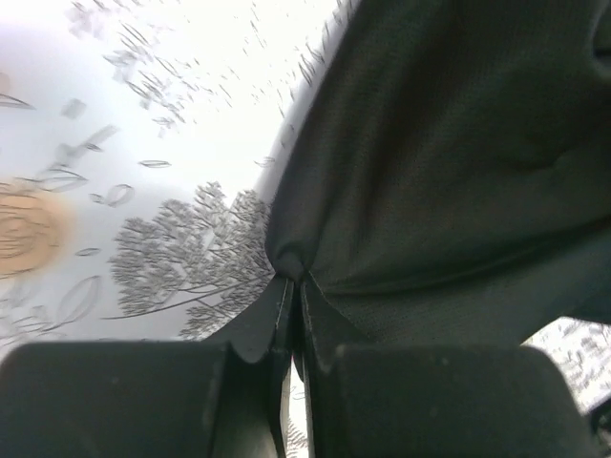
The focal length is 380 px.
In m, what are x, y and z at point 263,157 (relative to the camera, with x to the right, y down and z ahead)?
(-0.012, -0.027, 0.134)

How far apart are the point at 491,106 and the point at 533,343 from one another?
0.655 feet

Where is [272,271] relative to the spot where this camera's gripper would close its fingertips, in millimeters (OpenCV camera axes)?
(-9, -2, 5)

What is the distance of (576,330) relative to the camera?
0.947 feet

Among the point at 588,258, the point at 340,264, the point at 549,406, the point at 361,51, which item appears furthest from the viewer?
the point at 588,258

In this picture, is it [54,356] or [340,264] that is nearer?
[54,356]

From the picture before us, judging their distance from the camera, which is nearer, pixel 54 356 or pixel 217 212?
pixel 54 356

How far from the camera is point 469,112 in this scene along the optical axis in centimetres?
14.6

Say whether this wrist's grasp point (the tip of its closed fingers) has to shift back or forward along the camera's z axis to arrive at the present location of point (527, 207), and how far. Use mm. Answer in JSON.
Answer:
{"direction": "forward", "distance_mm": 25}

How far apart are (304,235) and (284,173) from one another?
2.5 centimetres

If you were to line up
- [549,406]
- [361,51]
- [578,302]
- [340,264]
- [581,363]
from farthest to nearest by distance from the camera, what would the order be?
[581,363], [578,302], [340,264], [361,51], [549,406]

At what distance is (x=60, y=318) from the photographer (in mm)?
127

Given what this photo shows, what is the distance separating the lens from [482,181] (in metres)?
0.16

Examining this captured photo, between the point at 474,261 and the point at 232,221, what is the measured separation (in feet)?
0.38

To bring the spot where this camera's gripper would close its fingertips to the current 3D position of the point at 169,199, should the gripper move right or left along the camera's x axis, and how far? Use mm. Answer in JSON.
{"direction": "left", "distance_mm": 42}

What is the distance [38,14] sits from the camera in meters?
0.10

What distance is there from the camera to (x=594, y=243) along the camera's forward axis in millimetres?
191

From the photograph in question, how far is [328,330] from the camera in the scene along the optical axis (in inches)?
3.38

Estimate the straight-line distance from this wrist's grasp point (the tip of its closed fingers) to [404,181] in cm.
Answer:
5.9

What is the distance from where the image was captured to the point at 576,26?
142 mm

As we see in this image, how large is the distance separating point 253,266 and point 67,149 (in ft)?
0.25

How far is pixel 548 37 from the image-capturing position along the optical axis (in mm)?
142

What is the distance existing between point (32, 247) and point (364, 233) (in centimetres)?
11.7

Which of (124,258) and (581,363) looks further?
(581,363)

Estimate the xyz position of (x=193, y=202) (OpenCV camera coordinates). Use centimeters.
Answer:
(-3.6, -1.0, 13.0)

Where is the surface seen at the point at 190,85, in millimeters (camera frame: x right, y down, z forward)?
(-33, -45, 115)
